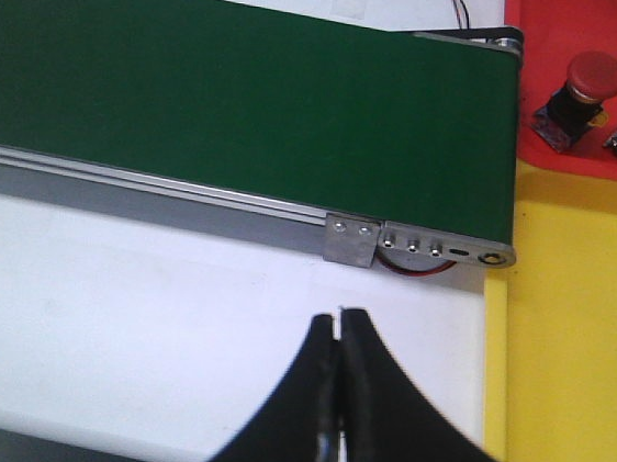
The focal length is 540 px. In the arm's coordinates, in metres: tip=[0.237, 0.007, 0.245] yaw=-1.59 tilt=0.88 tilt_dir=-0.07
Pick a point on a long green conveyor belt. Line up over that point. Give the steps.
Long green conveyor belt: at (264, 110)
Spot straight below the gripper: (321, 458)
Gap right in the picture ≈ -0.040 m
Gap up in the picture ≈ 0.197 m
Picture right, in the arm's axes = (cos(yaw), sin(yaw)) = (cos(-1.59), sin(-1.59)) = (-0.019, -1.000)
Picture up, in the arm's axes = (-sin(yaw), cos(yaw)) = (1.000, -0.019)
Move = gap right × picture right + gap up × picture up = -0.040 × (-0.019, -1.000) + 0.197 × (1.000, -0.019) = (0.198, 0.036) m
Goal = tip + move = (0.237, 0.007) + (0.198, 0.036) = (0.435, 0.043) m
Distance to move = √(0.198² + 0.036²) = 0.201 m
Lined up to begin with (within 0.02 m)? 0.201 ≥ 0.02, so no
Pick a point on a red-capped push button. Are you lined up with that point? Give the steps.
Red-capped push button: at (595, 74)
Spot straight below the gripper: (321, 458)
Gap right in the picture ≈ 0.180 m
Gap up in the picture ≈ 0.224 m
Picture right, in the arm's axes = (cos(yaw), sin(yaw)) = (cos(-1.59), sin(-1.59)) = (-0.019, -1.000)
Picture up, in the arm's axes = (-sin(yaw), cos(yaw)) = (1.000, -0.019)
Move = gap right × picture right + gap up × picture up = 0.180 × (-0.019, -1.000) + 0.224 × (1.000, -0.019) = (0.221, -0.184) m
Goal = tip + move = (0.237, 0.007) + (0.221, -0.184) = (0.458, -0.177) m
Distance to move = √(0.221² + (-0.184)²) = 0.288 m
Lined up (within 0.02 m)? 0.288 ≥ 0.02, so no
